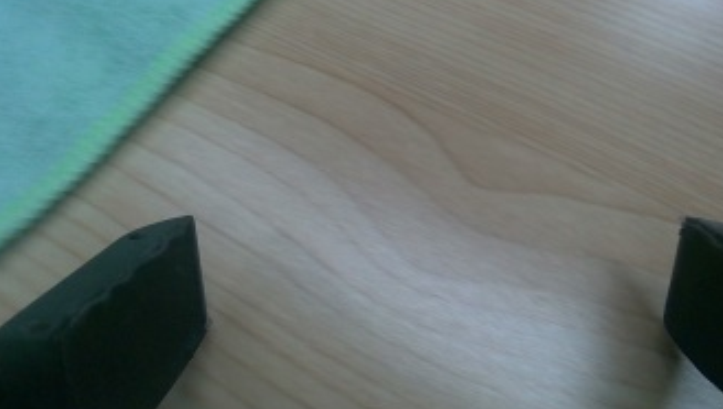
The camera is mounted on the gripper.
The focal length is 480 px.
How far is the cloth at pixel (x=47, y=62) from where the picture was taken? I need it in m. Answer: 0.137 m
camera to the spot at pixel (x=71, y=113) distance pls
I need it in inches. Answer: 5.1 in
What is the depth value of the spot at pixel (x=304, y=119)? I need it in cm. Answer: 12.4 cm
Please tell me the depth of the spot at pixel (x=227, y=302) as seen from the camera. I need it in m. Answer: 0.104 m
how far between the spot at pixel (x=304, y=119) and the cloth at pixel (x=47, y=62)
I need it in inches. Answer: 3.0 in
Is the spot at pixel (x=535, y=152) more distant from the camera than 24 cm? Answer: no
